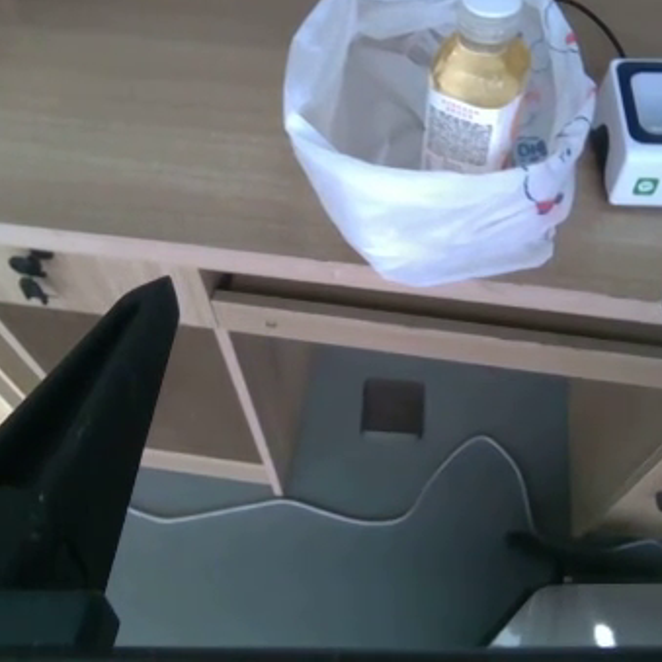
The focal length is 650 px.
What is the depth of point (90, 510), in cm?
9.2
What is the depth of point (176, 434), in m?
1.034
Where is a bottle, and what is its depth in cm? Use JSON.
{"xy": [479, 75], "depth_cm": 40.6}
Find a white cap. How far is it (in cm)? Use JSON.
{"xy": [491, 4], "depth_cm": 38.4}
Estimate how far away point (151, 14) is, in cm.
68.0
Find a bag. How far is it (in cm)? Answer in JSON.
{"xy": [444, 225], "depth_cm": 42.2}
